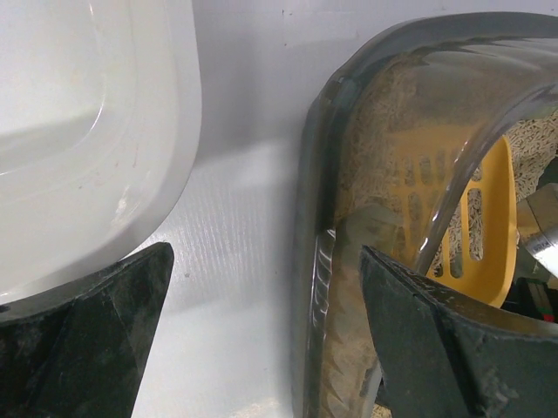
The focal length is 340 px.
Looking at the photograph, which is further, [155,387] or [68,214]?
[155,387]

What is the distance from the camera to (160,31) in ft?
0.54

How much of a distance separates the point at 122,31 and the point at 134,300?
4.91 inches

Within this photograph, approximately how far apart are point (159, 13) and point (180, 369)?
0.22 meters

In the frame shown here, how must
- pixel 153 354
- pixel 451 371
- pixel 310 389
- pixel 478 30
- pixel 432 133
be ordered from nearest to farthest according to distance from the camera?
pixel 451 371
pixel 432 133
pixel 478 30
pixel 310 389
pixel 153 354

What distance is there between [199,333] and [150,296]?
11.9cm

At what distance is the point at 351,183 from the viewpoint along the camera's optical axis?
0.505 ft

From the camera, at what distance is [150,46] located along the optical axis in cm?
16.4

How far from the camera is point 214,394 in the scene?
25.4 cm

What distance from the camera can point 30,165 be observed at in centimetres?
16.2

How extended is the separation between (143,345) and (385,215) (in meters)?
0.11

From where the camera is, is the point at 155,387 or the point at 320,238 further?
the point at 155,387

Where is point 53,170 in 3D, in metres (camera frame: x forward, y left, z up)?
(0.166, 0.110, 0.020)

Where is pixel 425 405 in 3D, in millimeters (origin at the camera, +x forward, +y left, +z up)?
(85, -37, -49)

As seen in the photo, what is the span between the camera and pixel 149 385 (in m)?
0.23

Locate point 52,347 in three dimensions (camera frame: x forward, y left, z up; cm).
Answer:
(7.2, 4.8, -2.9)

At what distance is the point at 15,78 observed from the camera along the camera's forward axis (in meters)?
0.15

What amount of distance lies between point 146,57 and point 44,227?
100 millimetres

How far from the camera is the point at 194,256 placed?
0.21m

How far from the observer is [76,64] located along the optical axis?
156 millimetres

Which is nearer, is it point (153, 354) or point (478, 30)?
point (478, 30)

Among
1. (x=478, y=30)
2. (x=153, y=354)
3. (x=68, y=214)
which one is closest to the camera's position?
(x=478, y=30)

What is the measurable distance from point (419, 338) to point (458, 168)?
6.4 centimetres
